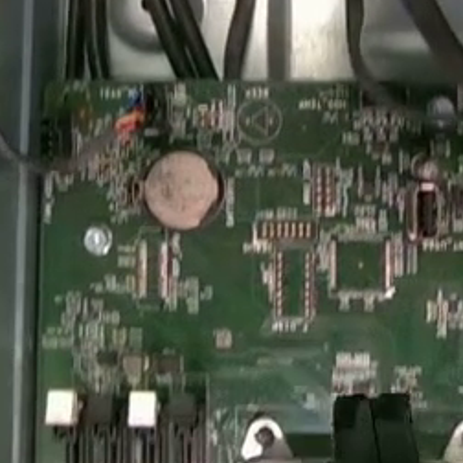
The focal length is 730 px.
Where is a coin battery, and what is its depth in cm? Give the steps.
Position in the image: (180, 190)
Edge pixels: (154, 161), (210, 217)
Size in pixels = √((210 - 154)² + (217 - 161)²) = 79 px
Actual size ≈ 2.1 cm
Depth = focal length × actual size / size in pixels = 730 × 2.1 / 79 = 19.4 cm
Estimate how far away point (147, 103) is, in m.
0.19
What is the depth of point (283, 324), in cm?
20.0
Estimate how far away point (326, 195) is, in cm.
20.2
